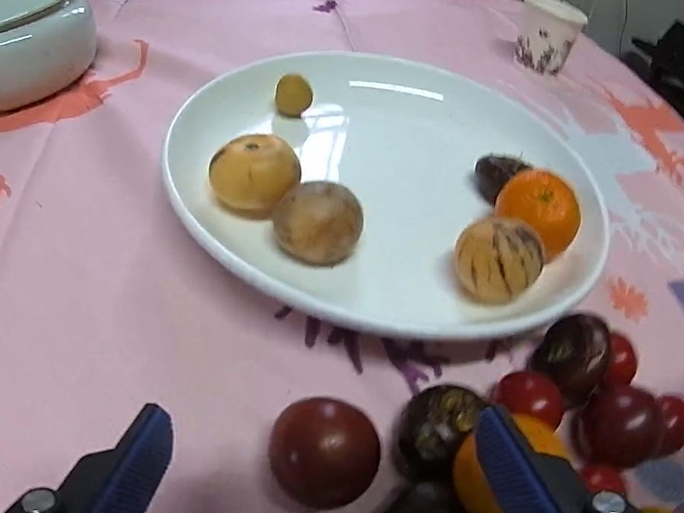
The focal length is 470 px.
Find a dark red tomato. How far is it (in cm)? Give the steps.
Position in the image: (324, 453)
Opposite edges: (269, 465), (379, 441)
Size in the image = √((379 - 269)² + (465 - 441)²) = 113 px
Actual size ≈ 3.6 cm
Distance from the camera = focal length × actual size / size in the image = 470 × 3.6 / 113 = 15.0 cm
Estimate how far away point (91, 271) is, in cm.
20.8
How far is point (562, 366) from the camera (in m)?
0.18
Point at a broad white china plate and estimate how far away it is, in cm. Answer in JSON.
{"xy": [398, 137], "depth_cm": 30.3}
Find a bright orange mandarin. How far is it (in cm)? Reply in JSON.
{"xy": [539, 211], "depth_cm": 21.2}
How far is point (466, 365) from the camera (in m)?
0.20
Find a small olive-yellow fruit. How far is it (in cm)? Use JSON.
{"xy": [294, 94], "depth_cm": 29.3}
